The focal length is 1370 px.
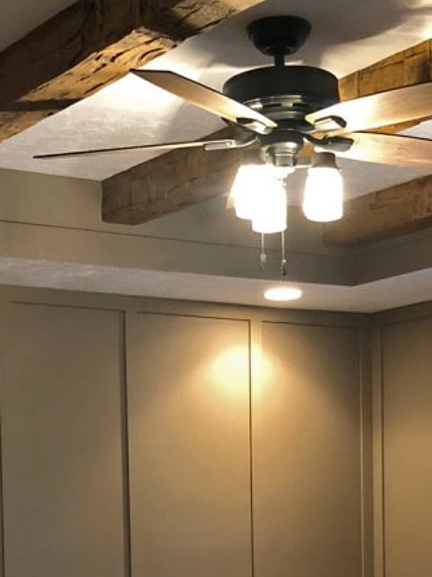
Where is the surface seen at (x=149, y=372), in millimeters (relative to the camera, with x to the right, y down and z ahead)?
(-298, 376, 6128)

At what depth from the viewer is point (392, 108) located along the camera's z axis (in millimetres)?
3409

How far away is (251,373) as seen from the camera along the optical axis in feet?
21.1

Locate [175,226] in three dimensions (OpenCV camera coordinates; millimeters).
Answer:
(-168, -253, 5630)

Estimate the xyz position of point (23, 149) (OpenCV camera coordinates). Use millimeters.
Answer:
(-684, -491, 4897)

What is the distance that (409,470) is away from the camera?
21.4ft

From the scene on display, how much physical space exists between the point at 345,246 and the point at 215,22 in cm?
304

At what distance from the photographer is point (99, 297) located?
601cm

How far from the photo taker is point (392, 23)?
3.70 metres

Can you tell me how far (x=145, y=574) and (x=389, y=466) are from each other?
1.39m

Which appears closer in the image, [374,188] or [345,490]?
[374,188]

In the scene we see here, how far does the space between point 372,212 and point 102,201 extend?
113 centimetres

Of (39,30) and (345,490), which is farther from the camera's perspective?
(345,490)

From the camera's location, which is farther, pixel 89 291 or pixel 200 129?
pixel 89 291

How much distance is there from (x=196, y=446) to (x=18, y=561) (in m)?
1.02

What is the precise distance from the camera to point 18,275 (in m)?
5.55

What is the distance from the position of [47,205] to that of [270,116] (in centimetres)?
178

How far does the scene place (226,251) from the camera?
5761mm

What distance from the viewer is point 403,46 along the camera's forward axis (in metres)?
3.89

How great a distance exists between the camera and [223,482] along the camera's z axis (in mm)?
6267

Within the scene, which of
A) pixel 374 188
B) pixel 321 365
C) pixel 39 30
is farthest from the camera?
pixel 321 365

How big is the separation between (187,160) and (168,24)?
165cm

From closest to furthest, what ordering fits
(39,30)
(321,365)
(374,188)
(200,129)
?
(39,30) < (200,129) < (374,188) < (321,365)
